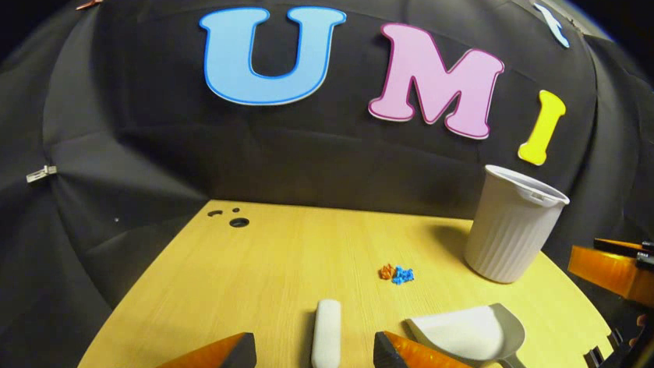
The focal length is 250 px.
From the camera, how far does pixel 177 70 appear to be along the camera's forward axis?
50.8 centimetres

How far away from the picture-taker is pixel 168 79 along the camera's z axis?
515 mm

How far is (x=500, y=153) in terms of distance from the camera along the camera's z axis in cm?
63.9

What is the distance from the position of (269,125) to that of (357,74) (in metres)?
0.268

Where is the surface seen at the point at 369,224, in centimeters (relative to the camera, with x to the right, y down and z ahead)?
(12.5, 13.1, 70.2)

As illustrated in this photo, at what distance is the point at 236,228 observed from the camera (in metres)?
0.603

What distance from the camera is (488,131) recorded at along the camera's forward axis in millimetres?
615

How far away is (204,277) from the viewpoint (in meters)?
0.400

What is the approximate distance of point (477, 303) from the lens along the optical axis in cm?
39.1

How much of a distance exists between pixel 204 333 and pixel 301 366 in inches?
6.11

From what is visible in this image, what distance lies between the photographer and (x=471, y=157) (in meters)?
0.654

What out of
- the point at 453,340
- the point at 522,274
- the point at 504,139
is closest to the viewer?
the point at 453,340

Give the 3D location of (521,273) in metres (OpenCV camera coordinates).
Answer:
(0.485, 0.216, 0.437)

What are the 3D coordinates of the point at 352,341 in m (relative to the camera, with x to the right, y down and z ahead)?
(0.043, 0.260, 0.297)

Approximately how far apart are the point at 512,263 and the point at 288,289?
19.72 inches

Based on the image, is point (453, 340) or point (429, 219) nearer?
point (453, 340)

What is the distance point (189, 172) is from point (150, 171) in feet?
0.435

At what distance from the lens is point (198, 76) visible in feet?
1.729

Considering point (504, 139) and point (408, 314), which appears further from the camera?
point (504, 139)

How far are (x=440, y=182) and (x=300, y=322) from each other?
0.584 meters

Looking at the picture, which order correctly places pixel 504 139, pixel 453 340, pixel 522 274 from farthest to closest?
pixel 504 139, pixel 522 274, pixel 453 340

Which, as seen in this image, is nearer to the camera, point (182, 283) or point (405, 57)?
point (182, 283)

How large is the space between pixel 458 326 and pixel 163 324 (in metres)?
0.499
